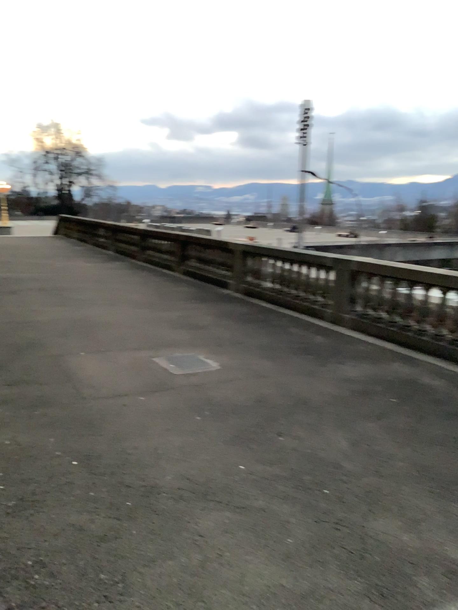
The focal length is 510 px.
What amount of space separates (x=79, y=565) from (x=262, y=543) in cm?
91

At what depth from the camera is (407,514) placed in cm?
297

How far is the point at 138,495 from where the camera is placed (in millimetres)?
2977

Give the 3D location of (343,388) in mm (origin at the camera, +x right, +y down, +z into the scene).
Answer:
(1133, 885, 4984)

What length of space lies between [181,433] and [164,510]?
39.0 inches

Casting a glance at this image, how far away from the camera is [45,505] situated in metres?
2.84

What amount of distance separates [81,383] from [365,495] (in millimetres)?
2780

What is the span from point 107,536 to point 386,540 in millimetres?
1473

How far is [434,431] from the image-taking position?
4141 millimetres

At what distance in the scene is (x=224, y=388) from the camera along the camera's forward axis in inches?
191

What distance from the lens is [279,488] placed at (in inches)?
124

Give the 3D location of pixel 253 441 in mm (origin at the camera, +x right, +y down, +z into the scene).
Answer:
(185, 1062, 3781)

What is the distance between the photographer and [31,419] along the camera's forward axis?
3941mm

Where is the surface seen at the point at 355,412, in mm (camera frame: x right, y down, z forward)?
(1109, 993, 4422)

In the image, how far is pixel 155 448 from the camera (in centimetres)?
358

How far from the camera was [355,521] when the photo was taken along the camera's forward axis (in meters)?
2.86
